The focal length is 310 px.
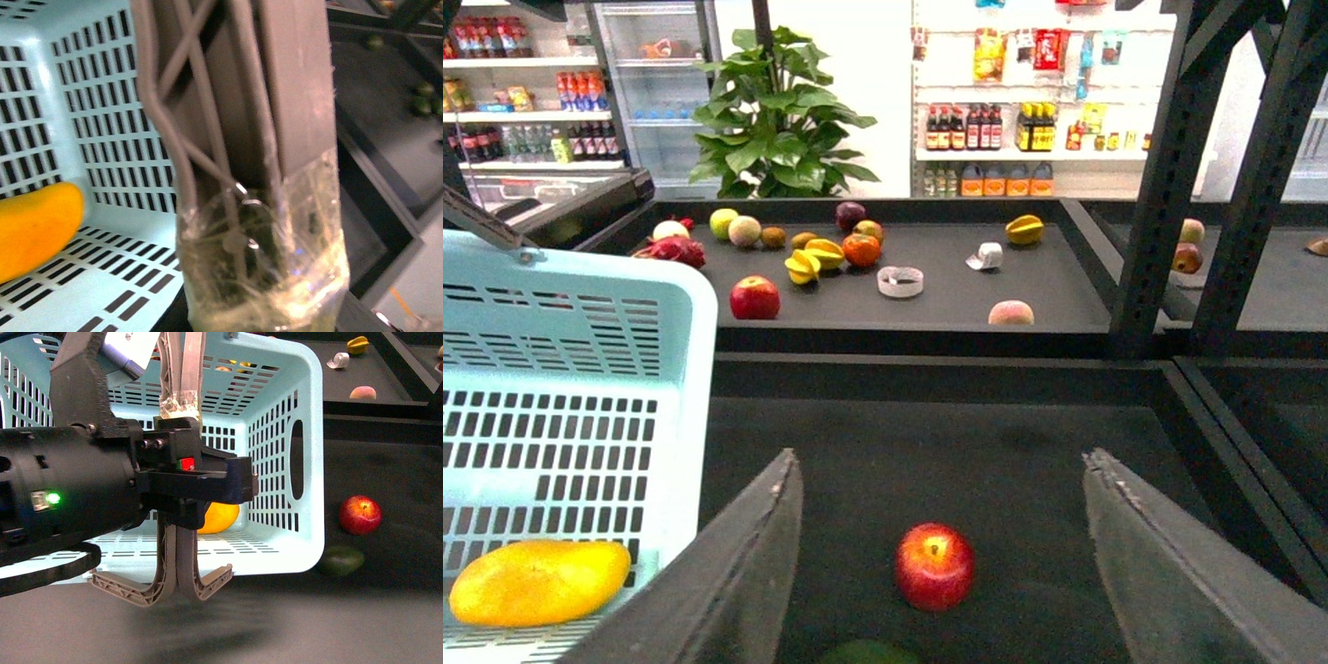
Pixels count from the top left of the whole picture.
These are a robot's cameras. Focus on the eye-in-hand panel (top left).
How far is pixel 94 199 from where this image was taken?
1.070ft

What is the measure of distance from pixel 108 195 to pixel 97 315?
13.3 cm

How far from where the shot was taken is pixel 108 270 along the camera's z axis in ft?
0.82

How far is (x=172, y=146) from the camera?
0.07 meters

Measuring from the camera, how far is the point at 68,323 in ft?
0.68

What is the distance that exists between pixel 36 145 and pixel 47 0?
12.7 centimetres

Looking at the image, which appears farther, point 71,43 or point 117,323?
point 71,43

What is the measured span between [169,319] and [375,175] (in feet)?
2.47

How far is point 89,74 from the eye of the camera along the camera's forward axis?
280 mm

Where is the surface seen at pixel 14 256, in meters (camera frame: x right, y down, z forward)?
(-0.165, 0.072, 0.239)

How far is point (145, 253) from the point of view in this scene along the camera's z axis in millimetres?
269

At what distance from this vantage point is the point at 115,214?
1.026ft

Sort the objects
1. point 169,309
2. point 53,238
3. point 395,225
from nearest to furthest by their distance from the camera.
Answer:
point 169,309 < point 53,238 < point 395,225

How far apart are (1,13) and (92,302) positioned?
24.5 centimetres

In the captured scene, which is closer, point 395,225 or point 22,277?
point 22,277

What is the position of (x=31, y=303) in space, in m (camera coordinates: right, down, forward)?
(-0.141, 0.102, 0.222)

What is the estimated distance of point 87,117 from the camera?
298 mm
